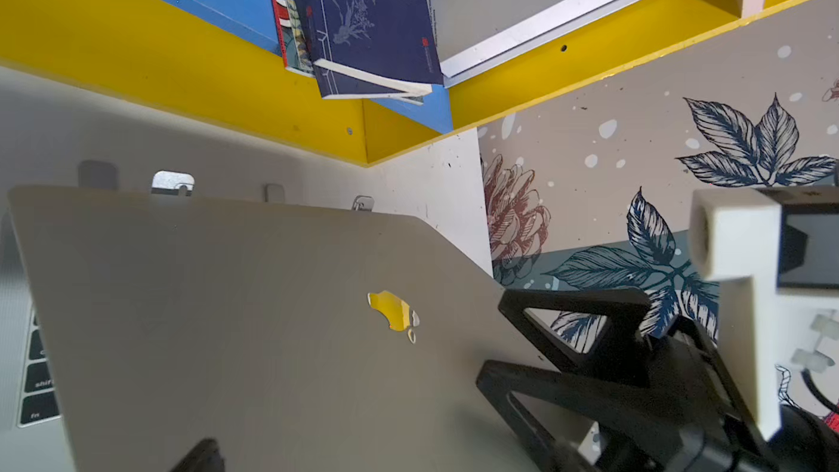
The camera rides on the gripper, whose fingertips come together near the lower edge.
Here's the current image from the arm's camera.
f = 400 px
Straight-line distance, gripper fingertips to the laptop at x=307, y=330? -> 3.7 inches
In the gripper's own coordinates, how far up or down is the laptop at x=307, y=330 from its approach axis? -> down by 1.2 inches
